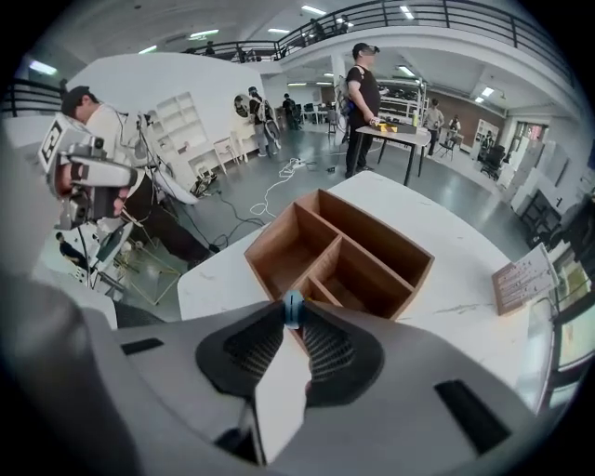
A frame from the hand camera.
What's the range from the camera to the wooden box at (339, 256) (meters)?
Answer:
0.19 m
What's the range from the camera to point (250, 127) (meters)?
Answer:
2.85 m
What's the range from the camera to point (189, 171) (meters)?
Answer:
2.27 m
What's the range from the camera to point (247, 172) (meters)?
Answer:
2.54 m
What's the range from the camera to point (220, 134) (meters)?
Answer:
2.52 m
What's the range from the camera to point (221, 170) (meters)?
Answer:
2.93 m
